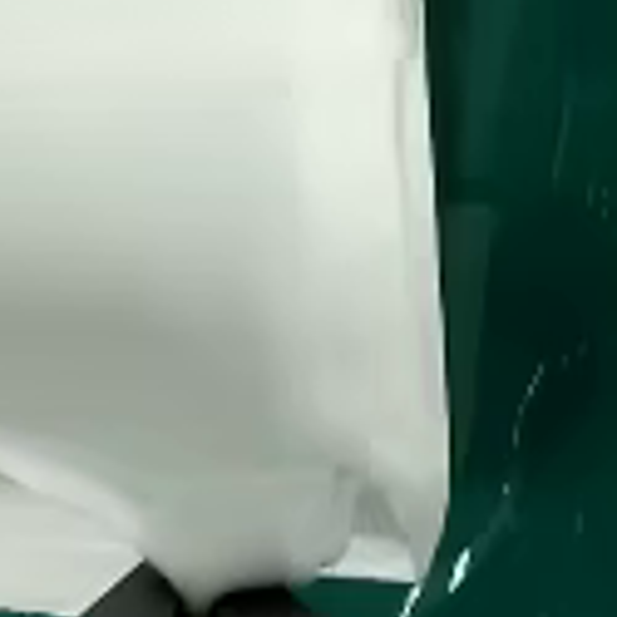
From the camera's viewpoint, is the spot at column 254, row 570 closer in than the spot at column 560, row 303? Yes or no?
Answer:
yes
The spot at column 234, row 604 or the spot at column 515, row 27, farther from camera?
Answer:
The spot at column 515, row 27 is farther.
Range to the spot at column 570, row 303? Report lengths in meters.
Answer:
That's 0.232 m.
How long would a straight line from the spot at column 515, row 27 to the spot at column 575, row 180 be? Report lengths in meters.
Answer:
Close to 0.031 m.
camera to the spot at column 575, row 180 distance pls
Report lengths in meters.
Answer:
I'd say 0.227 m.
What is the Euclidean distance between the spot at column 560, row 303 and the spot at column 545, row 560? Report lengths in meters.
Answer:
~0.055 m
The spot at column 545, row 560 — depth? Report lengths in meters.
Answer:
0.245 m from the camera.
